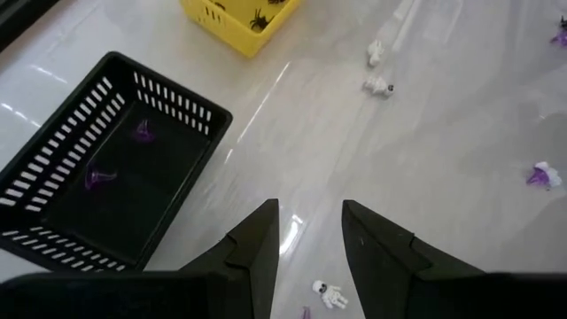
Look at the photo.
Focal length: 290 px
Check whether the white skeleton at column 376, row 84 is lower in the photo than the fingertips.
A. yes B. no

B

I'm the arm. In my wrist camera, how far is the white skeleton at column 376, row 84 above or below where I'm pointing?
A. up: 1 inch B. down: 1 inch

A

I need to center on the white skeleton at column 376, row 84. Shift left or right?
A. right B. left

A

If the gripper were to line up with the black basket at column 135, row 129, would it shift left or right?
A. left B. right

A

